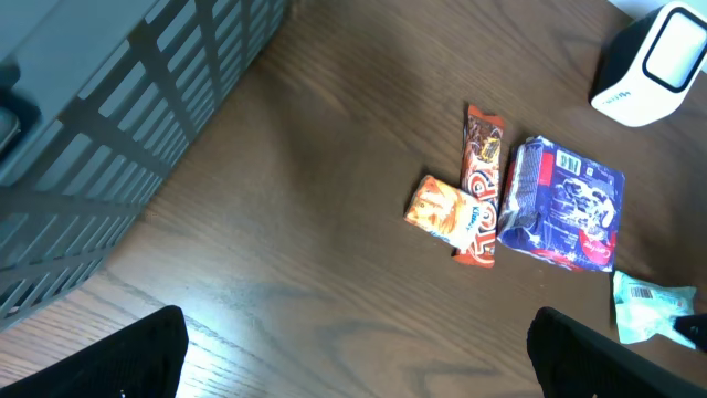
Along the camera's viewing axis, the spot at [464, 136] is 42.3 centimeters out.
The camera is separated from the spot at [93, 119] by 15.0 centimeters.
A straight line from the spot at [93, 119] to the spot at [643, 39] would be 55.2 centimeters long.
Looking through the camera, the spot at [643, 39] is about 42.3 centimeters away.
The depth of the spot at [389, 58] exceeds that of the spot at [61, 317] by 10.5 centimeters.
